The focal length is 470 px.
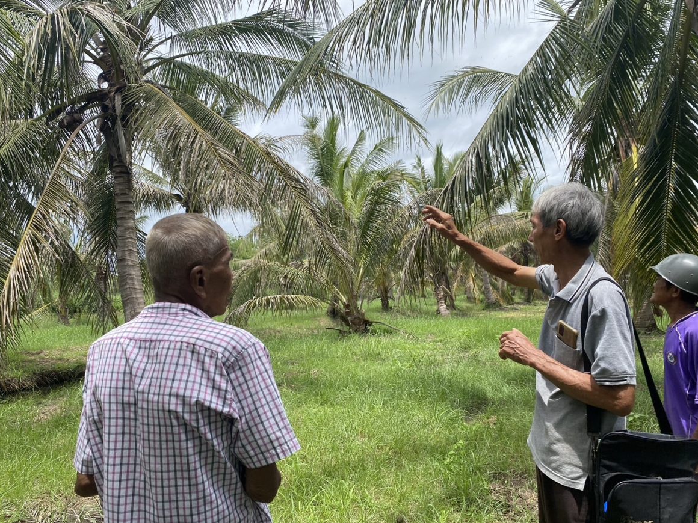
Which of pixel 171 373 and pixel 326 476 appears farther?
pixel 326 476

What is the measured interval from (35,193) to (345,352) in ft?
17.0

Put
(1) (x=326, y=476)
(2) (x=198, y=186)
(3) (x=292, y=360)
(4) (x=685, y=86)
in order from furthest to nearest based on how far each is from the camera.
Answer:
(3) (x=292, y=360) → (2) (x=198, y=186) → (4) (x=685, y=86) → (1) (x=326, y=476)

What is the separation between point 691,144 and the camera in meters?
4.01

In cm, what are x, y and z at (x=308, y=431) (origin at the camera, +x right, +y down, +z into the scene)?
(-36, 151, 416)

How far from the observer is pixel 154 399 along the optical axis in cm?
106

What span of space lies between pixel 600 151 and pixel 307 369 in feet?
15.5

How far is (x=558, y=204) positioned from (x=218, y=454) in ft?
4.15

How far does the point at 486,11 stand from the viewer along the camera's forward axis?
366cm

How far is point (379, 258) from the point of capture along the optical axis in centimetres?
1096

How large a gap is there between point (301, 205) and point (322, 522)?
11.0 ft

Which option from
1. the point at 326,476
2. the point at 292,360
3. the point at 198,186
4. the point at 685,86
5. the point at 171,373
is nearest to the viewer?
the point at 171,373

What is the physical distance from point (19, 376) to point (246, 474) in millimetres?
7655

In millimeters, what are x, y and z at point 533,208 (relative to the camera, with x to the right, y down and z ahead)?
(657, -190, 1678)

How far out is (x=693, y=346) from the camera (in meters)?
1.90

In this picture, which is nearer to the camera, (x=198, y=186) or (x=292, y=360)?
(x=198, y=186)

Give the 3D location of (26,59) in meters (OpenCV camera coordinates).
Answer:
(-2.69, -1.69, 3.92)

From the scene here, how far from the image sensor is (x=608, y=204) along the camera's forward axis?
7582 millimetres

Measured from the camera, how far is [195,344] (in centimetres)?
107

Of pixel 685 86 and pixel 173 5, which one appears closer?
pixel 685 86

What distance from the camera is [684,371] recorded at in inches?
76.5

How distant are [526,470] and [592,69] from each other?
156 inches

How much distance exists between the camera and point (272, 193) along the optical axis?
544 centimetres
